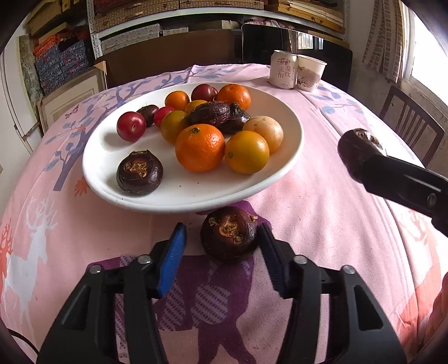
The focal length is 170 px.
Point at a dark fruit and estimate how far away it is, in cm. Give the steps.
Position in the image: (229, 229)
Edges: (200, 233), (255, 234)
Size in the image = √((255 − 200)² + (234 − 233)²) = 55 px
Real size ≈ 3.7 cm
Distance = focal length × real size ÷ size in the image = 170 × 3.7 ÷ 55 = 11.4 cm
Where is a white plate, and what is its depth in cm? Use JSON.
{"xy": [182, 191], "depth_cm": 14.2}
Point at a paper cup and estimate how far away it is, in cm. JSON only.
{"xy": [310, 69], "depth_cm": 28.2}
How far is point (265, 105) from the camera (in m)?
0.22
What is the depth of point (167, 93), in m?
0.25
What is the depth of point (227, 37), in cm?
76.2
